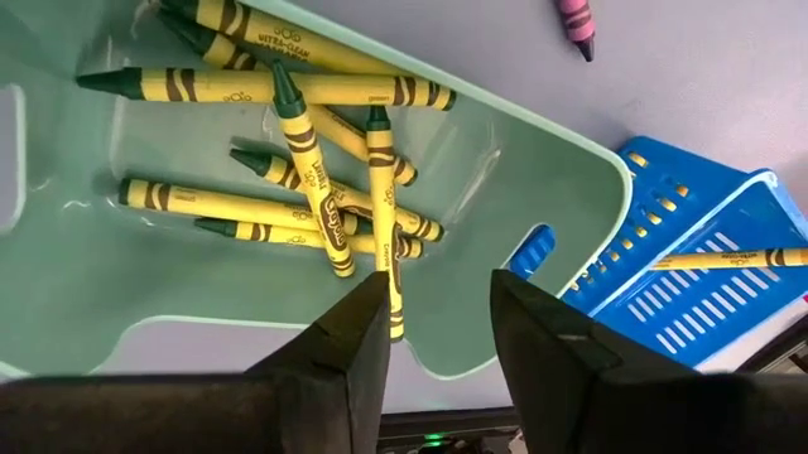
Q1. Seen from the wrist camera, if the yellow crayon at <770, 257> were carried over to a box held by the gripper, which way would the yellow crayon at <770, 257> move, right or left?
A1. left

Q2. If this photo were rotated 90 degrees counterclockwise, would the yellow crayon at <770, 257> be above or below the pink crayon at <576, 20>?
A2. above

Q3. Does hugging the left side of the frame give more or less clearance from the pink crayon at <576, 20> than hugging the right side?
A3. more

